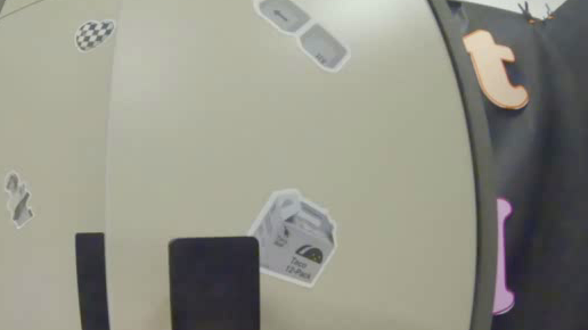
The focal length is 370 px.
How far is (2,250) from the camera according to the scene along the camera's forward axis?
27.3 centimetres

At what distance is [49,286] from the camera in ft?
0.851

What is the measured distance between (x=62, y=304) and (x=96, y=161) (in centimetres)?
15.3

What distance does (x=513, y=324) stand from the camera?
28.03 inches

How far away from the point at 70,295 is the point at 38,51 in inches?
12.42

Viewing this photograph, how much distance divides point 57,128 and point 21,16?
0.245 m

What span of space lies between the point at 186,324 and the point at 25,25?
0.478 meters

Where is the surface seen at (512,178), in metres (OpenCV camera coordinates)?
(0.552, 0.004, 0.806)

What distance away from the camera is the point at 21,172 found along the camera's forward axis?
0.291 metres

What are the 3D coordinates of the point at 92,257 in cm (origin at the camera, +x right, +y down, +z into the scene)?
(-14.7, 7.4, 22.9)

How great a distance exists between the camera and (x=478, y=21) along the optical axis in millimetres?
937

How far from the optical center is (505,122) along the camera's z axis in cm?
84.2

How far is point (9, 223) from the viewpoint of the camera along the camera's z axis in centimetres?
27.9

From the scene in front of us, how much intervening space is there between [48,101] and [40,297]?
8.91 inches

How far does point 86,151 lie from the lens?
0.950 feet

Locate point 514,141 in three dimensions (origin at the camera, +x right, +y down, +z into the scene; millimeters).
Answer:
(574, -100, 827)

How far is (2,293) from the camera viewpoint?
26.2 cm
